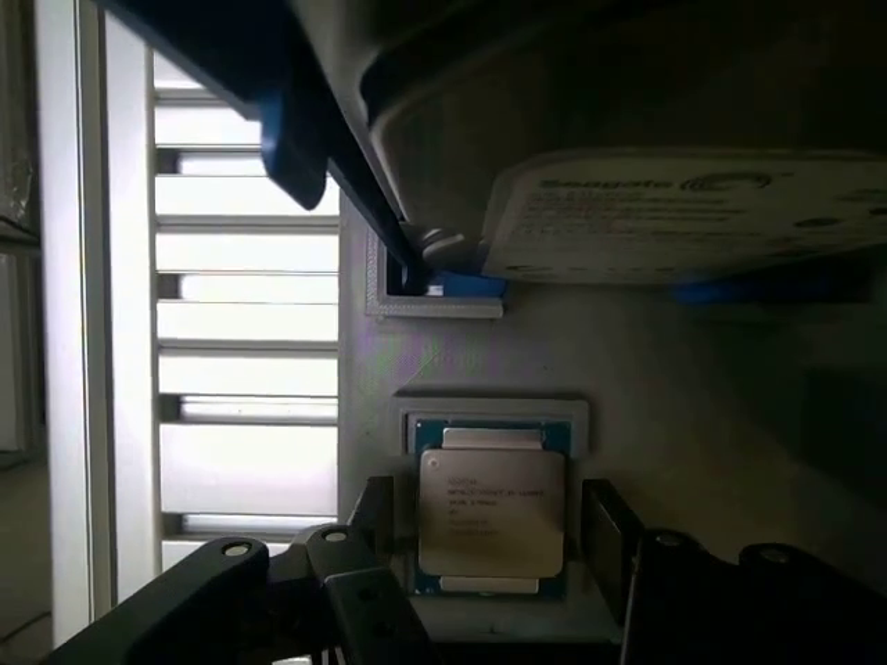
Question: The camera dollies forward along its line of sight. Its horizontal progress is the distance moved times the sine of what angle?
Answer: 5 deg

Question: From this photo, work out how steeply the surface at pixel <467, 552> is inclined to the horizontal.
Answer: 2 deg

